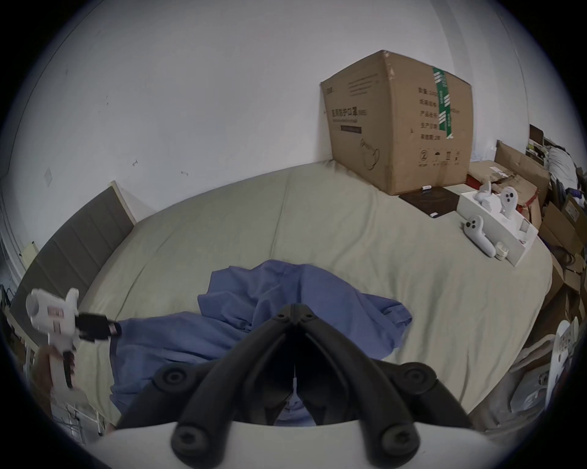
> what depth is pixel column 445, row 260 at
0.280 m.
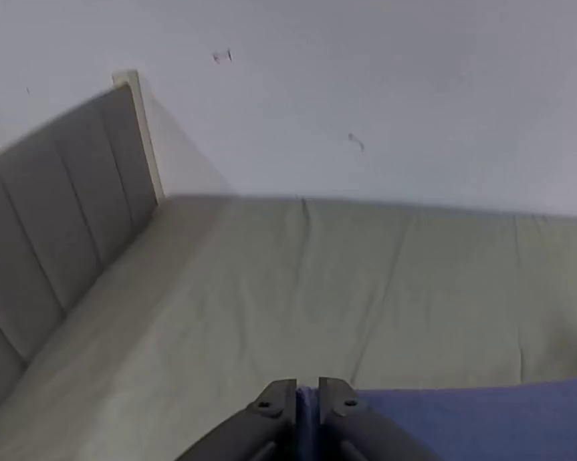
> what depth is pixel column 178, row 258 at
0.844 m.
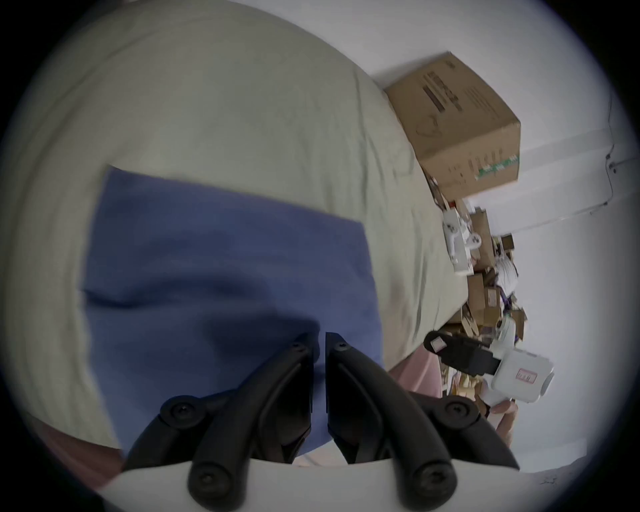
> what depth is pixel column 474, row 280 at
1.312 m.
